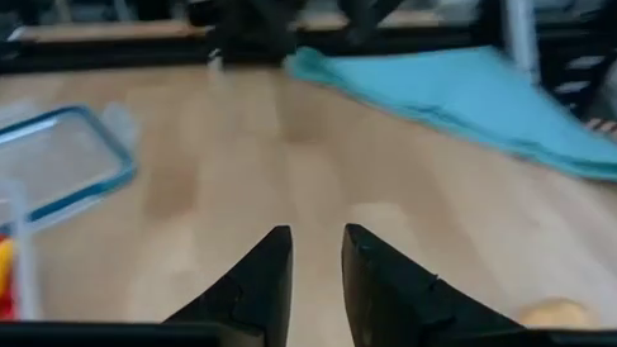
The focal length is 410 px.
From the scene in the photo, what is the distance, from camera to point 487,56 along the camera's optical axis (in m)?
0.612

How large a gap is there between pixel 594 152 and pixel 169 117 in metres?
0.465

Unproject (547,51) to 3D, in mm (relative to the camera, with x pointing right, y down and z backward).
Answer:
(378, -194, -673)

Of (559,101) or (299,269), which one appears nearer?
(299,269)

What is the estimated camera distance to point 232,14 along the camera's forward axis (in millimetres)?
310

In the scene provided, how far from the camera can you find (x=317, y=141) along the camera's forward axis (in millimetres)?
455

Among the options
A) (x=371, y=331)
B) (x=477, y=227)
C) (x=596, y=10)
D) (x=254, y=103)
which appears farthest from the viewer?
(x=596, y=10)

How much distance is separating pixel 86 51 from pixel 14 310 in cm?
44.6

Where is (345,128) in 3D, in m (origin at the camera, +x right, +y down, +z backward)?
(0.041, -0.052, -0.478)

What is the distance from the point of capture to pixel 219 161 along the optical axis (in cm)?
41.9

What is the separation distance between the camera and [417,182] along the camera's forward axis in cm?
41.1

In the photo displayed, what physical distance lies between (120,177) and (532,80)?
0.531 metres

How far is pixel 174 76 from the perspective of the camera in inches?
21.81

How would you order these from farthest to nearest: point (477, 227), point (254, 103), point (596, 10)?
1. point (596, 10)
2. point (254, 103)
3. point (477, 227)

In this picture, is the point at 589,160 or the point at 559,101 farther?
the point at 559,101

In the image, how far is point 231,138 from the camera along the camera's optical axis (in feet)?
1.482

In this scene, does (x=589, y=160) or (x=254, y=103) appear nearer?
(x=589, y=160)

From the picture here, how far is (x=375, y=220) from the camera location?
14.51 inches

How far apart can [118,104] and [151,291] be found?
25.1cm

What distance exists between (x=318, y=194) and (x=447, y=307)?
1.070 feet

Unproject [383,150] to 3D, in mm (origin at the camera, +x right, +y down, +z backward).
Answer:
(79, -25, -449)

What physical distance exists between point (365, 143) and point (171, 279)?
0.820 ft

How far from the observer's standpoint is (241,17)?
0.307 meters
